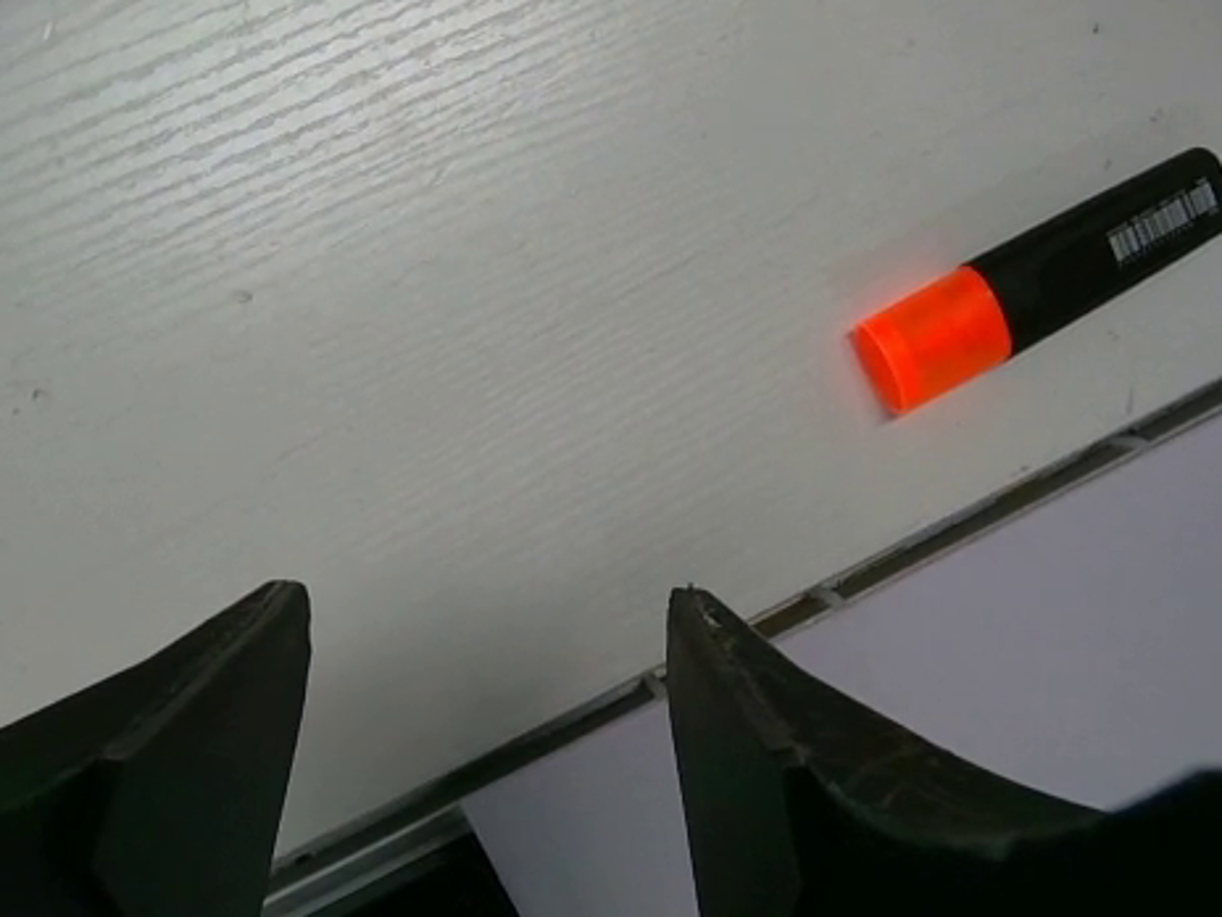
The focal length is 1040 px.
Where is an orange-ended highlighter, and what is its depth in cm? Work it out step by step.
Location: (1023, 291)
Endpoints: (1025, 236), (1071, 319)
Span in the image = sqrt((1071 - 1025)**2 + (319 - 236)**2) = 95 px
Physical span ~ 2.4 cm
Distance = focal length * physical span / span in the image = 1040 * 2.4 / 95 = 26.3 cm
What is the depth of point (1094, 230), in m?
0.262
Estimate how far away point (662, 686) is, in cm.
28.0
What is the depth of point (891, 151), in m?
0.266
